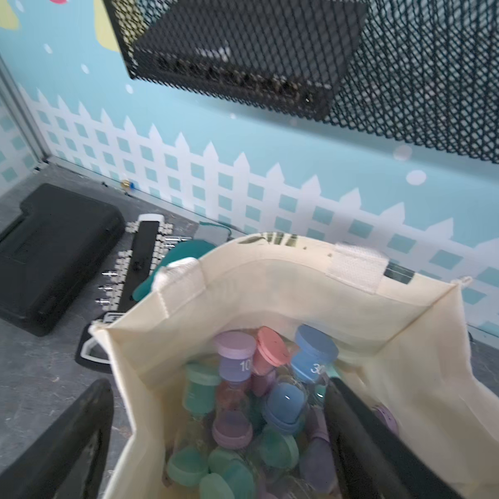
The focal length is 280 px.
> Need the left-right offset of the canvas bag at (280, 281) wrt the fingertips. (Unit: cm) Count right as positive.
+5.4
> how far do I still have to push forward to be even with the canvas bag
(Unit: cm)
15.5
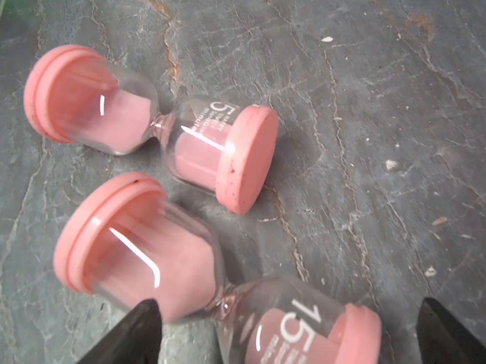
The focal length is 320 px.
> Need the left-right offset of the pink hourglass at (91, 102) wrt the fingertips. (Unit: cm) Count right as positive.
-9.0
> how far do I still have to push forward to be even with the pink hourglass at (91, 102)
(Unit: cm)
7.1
